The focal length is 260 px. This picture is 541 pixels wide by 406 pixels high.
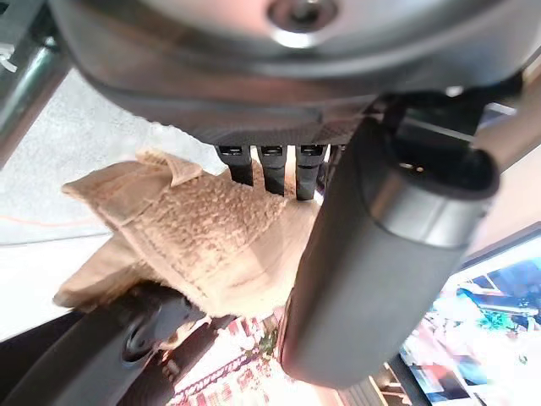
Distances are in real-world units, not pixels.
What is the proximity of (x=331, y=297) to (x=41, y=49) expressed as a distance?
0.29 metres

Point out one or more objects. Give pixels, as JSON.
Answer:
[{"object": "cloth", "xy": [193, 245]}]

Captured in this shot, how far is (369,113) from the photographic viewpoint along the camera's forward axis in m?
0.06

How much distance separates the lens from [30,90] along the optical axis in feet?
0.71

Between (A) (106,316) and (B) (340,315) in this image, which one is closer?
(B) (340,315)

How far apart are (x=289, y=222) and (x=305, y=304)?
7.4 cm

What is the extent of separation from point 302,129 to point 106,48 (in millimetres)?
46

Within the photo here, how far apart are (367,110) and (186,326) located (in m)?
0.20

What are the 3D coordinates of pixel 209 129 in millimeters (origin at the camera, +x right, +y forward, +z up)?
(-21, 74, 24)

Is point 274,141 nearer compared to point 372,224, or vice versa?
point 372,224

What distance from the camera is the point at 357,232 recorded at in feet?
0.18

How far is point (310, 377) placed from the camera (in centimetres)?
9.3

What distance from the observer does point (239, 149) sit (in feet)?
0.39

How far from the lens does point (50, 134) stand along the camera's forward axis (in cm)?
66.4

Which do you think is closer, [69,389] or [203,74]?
[203,74]

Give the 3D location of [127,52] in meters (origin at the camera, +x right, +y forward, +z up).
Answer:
(-0.029, 0.048, 0.030)

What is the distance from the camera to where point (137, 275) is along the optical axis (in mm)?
142

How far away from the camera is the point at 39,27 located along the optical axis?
0.19 metres
